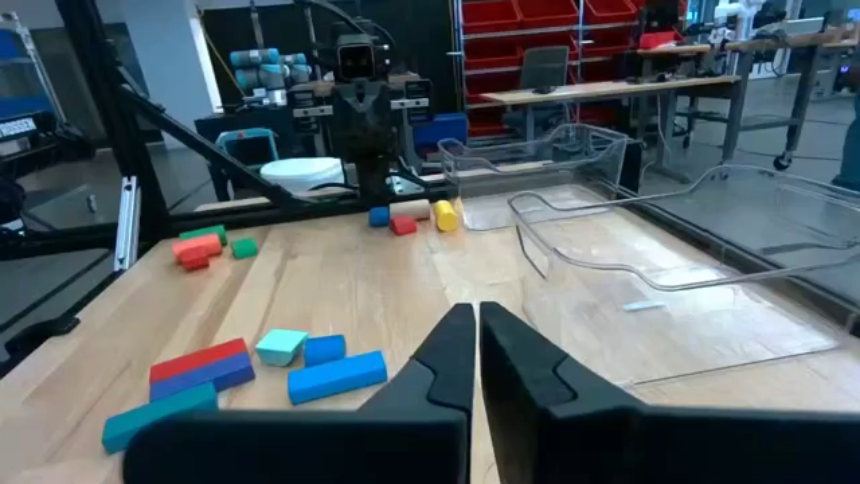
### Compared to 5.8 cm, is the teal cube near (278, 347) wider? Write 1 for yes and 0 for no.
0

### How far off is the teal cube near (278, 347) from whoever took this picture? Round it. Reply in plain English.
Looks like 37 cm.

